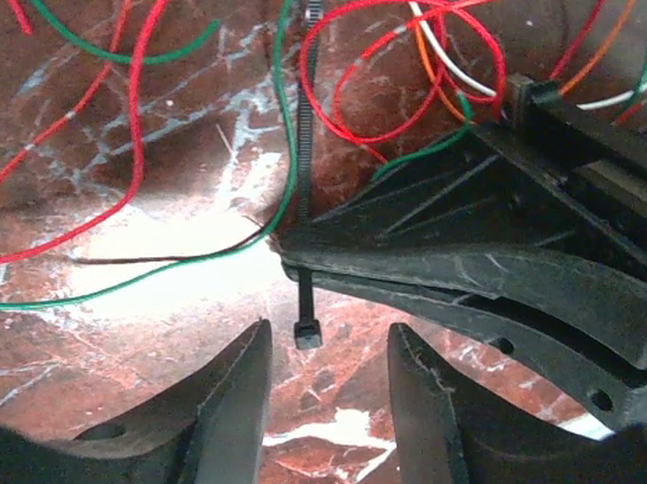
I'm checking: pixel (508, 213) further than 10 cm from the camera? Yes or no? yes
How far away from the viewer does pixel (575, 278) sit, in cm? 14 cm
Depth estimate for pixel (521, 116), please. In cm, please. 18 cm
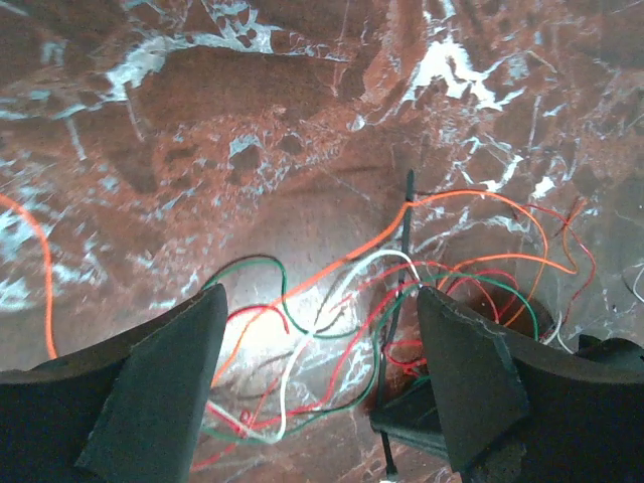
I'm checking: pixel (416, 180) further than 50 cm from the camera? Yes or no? no
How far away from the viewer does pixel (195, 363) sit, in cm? 11 cm
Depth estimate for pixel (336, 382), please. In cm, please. 29 cm
